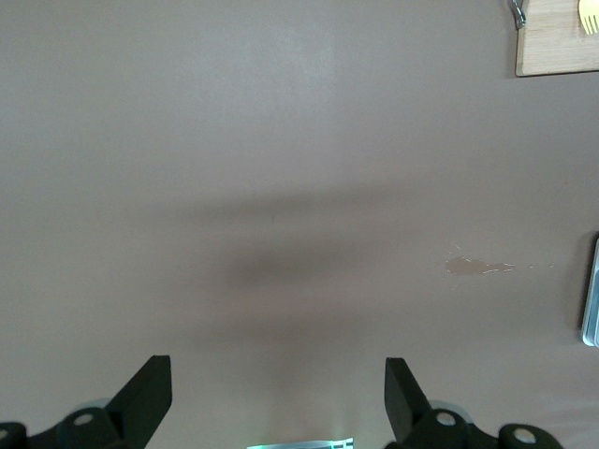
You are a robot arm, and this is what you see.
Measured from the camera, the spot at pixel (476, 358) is 24.9 inches away.
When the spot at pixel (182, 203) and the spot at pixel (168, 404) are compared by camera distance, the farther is the spot at pixel (182, 203).
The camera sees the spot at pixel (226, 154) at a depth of 20.1 inches.
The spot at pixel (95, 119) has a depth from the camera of 19.2 inches.
